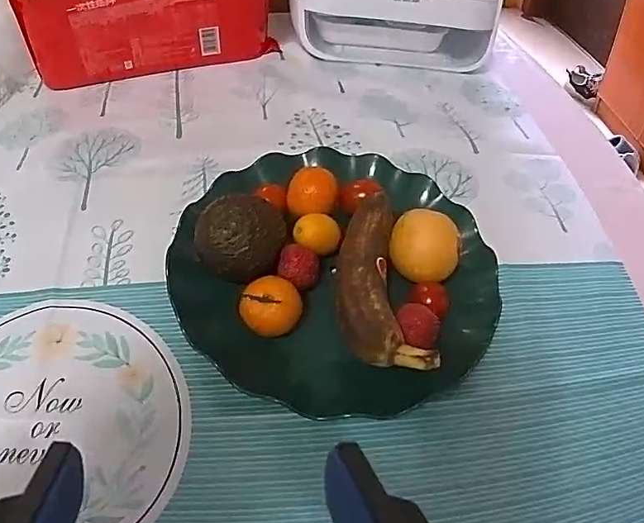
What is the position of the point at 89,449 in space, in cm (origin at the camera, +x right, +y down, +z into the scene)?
(-14.2, 11.7, 27.4)

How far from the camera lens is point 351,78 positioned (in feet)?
1.888

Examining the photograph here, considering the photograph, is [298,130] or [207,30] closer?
[298,130]

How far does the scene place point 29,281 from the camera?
0.353 metres

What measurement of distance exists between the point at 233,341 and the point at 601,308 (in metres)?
0.308

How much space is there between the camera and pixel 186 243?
14.17 inches

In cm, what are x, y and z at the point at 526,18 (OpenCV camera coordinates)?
(138.3, -155.2, 280.2)

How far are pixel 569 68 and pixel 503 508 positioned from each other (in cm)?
270.0

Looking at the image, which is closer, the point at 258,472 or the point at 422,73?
the point at 258,472

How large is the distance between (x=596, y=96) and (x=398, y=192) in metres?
2.156

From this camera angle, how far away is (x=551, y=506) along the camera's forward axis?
0.916 feet

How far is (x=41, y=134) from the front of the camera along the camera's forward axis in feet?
1.583

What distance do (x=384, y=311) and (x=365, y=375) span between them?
0.043m

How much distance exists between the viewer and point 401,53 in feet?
1.965

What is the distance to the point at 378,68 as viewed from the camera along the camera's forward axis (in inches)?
23.53

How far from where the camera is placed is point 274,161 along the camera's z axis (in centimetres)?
42.1

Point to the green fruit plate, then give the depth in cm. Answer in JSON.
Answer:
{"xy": [475, 322], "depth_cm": 33.7}

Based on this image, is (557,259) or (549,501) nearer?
(549,501)
